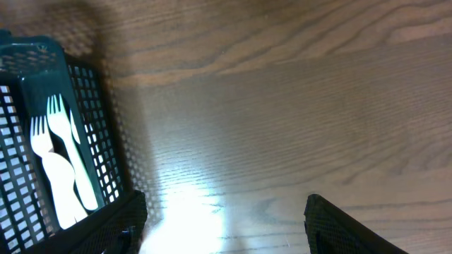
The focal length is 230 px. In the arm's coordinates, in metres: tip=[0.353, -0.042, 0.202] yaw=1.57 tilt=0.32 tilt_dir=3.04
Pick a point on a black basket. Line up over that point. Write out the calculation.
Black basket: pixel (41, 73)
Where the gripper would land: (219, 134)
Error right in the picture ≈ -0.224 m
Error up in the picture ≈ 0.080 m
Picture right, in the arm's axes = (cos(yaw), sin(yaw)) = (cos(1.57), sin(1.57)) = (0.001, 1.000)
Picture up, in the arm's axes = (-sin(yaw), cos(yaw)) = (-1.000, 0.001)
Move = error right × picture right + error up × picture up = -0.224 × (0.001, 1.000) + 0.080 × (-1.000, 0.001) = (-0.080, -0.224) m
New position = tip + move = (0.353, -0.042) + (-0.080, -0.224) = (0.273, -0.266) m
Length of the move = √((-0.080)² + (-0.224)²) = 0.238 m
Lined up to begin with (within 0.02 m)? 0.238 ≥ 0.02, so no
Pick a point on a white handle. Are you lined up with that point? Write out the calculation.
White handle: pixel (83, 184)
Where the gripper would land: (219, 134)
Error right in the picture ≈ -0.180 m
Error up in the picture ≈ -0.065 m
Picture right, in the arm's axes = (cos(yaw), sin(yaw)) = (cos(1.57), sin(1.57)) = (0.001, 1.000)
Picture up, in the arm's axes = (-sin(yaw), cos(yaw)) = (-1.000, 0.001)
Move = error right × picture right + error up × picture up = -0.180 × (0.001, 1.000) + (-0.065) × (-1.000, 0.001) = (0.065, -0.180) m
New position = tip + move = (0.353, -0.042) + (0.065, -0.180) = (0.418, -0.222) m
Length of the move = √(0.065² + (-0.180)²) = 0.191 m
Lined up (within 0.02 m)? 0.191 ≥ 0.02, so no
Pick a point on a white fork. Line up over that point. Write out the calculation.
White fork: pixel (57, 116)
Where the gripper would land: (219, 134)
Error right in the picture ≈ -0.204 m
Error up in the picture ≈ 0.026 m
Picture right, in the arm's axes = (cos(yaw), sin(yaw)) = (cos(1.57), sin(1.57)) = (0.001, 1.000)
Picture up, in the arm's axes = (-sin(yaw), cos(yaw)) = (-1.000, 0.001)
Move = error right × picture right + error up × picture up = -0.204 × (0.001, 1.000) + 0.026 × (-1.000, 0.001) = (-0.026, -0.204) m
New position = tip + move = (0.353, -0.042) + (-0.026, -0.204) = (0.327, -0.246) m
Length of the move = √((-0.026)² + (-0.204)²) = 0.206 m
Lined up to begin with (within 0.02 m)? 0.206 ≥ 0.02, so no
